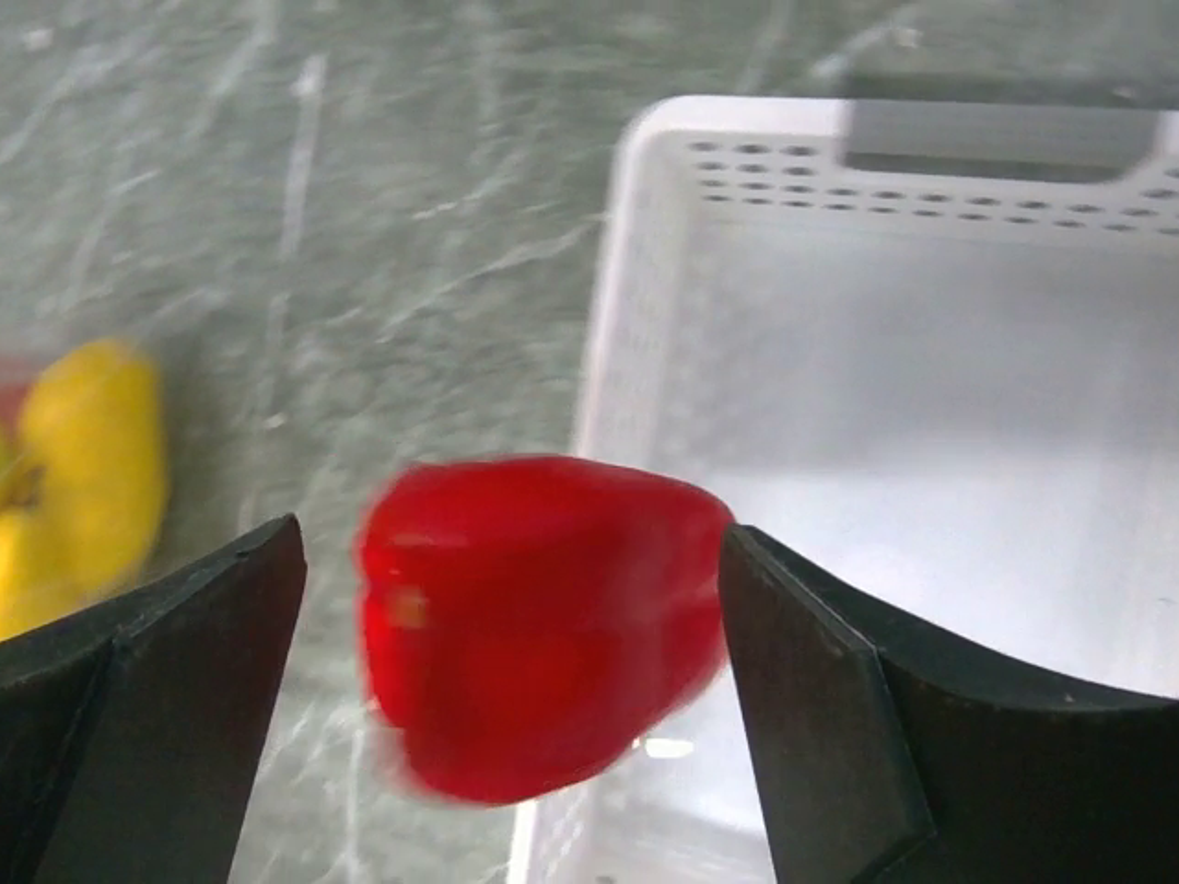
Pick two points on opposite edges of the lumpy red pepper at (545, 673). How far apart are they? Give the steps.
Real size: about 6.5 cm
Edges: (545, 457), (545, 792)
Size in the image = 792 - 457 = 335 px
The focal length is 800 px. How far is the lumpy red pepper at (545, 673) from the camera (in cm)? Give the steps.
Depth = focal length * real size / size in the image = 800 * 6.5 / 335 = 15.5 cm
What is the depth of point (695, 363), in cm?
32.2
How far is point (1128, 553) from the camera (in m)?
0.278
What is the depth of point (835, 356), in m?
0.307
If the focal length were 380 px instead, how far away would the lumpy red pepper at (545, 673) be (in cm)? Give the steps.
Depth = focal length * real size / size in the image = 380 * 6.5 / 335 = 7.4 cm
